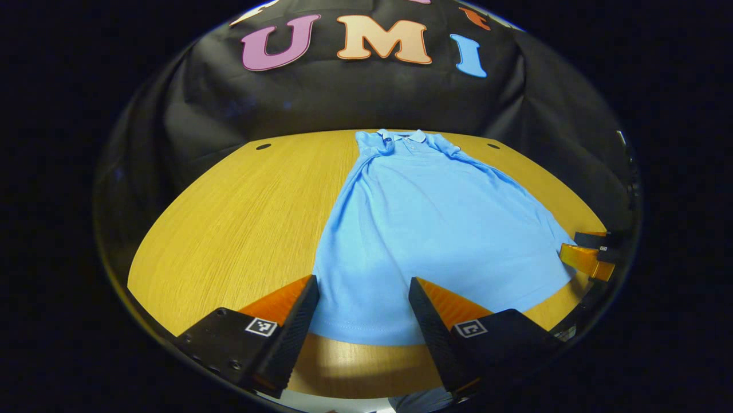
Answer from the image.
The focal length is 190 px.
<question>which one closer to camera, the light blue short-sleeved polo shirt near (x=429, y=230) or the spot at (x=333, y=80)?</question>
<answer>It's the light blue short-sleeved polo shirt near (x=429, y=230).</answer>
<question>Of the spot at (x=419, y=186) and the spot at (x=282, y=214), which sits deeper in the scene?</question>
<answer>The spot at (x=419, y=186) is farther.</answer>
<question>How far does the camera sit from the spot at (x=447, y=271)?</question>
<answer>Looks like 15.9cm.</answer>
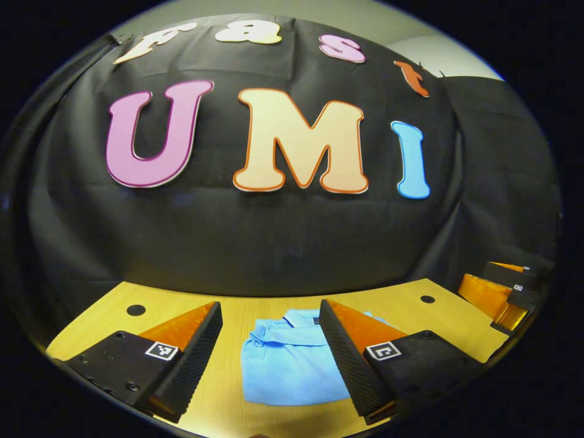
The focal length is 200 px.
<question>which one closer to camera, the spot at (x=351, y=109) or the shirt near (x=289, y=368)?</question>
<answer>It's the shirt near (x=289, y=368).</answer>
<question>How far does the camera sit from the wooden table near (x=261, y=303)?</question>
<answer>Looks like 43.8cm.</answer>
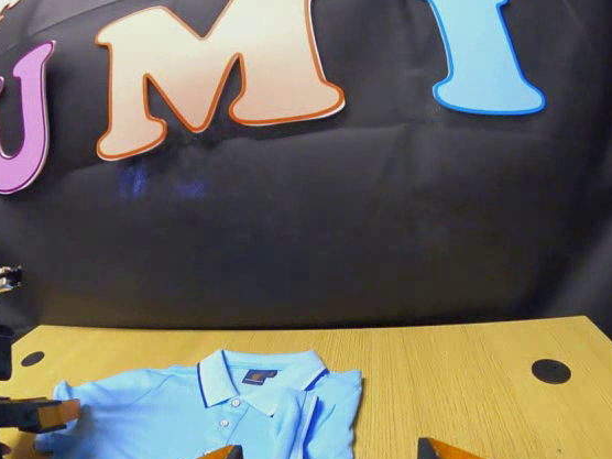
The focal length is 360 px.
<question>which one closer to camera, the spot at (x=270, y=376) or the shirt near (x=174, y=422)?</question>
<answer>It's the shirt near (x=174, y=422).</answer>
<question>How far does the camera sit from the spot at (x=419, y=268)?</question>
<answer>Looks like 47.4cm.</answer>
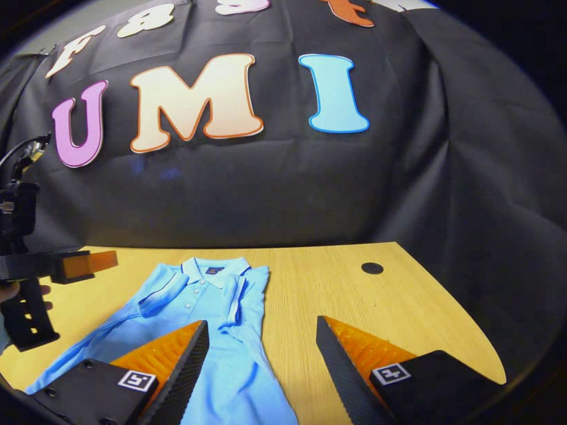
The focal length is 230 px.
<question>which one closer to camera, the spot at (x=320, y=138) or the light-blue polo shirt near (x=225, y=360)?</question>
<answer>It's the light-blue polo shirt near (x=225, y=360).</answer>
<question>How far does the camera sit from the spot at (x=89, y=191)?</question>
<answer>Looks like 46.7cm.</answer>
